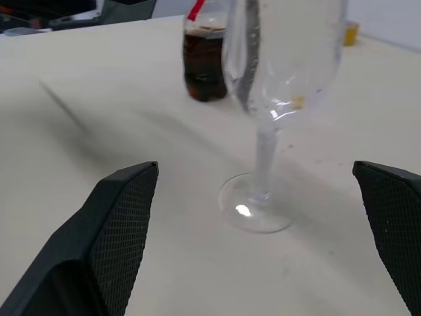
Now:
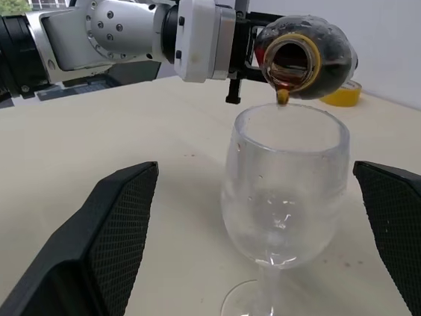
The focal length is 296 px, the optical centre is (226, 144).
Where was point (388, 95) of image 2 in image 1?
[387, 37]
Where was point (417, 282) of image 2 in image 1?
on the gripper
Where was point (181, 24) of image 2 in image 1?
out of view
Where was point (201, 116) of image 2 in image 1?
hidden
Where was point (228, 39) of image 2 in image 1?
out of view
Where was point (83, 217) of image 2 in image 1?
on the gripper
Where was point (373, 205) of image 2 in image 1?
on the gripper
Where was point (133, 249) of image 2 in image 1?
on the gripper
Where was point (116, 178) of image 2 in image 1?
on the gripper
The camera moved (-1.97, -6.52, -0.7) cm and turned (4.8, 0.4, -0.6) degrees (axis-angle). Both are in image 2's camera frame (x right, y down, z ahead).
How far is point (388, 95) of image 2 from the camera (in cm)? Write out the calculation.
Match in image 1: (387, 37)
Lens distortion: small
With the camera's turn undone = (387, 37) rotated by (-4.8, -0.4, 0.6) degrees = (381, 66)
Parallax in y = 66 − 95 = -29 px
Pixels from centre = 66 − 144 = -78 px
Depth = (focal length × move down − pixels from centre × move ahead) / parallax = (296 × (-6.52) − (-78) × (-0.7)) / (-29) = (-1929.92 − 54.6) / (-29) = -1984.52 / (-29) = 68.4 cm
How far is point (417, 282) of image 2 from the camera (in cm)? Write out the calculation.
Match in image 1: it moves with the camera, so can't triangulate
Estimated depth ≈ 7.0 cm
